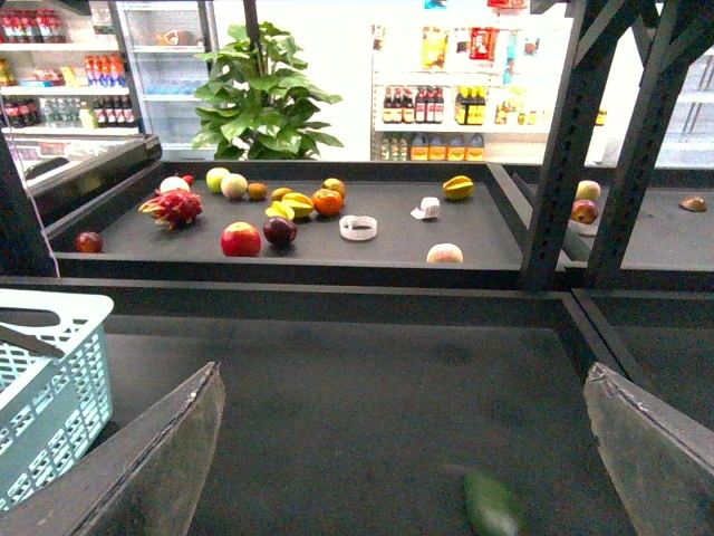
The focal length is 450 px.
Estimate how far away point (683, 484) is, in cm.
7.2
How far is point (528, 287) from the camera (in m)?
0.835
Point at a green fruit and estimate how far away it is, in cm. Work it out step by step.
Position in the image: (493, 508)
Endpoints: (465, 503), (519, 503)
Apparent size = 519 - 465 = 54 px
Physical size ≈ 5.9 cm
Depth = focal length × physical size / apparent size = 450 × 5.9 / 54 = 49.2 cm
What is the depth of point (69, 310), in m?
0.557
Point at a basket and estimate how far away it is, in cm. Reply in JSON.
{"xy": [50, 391], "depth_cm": 49.4}
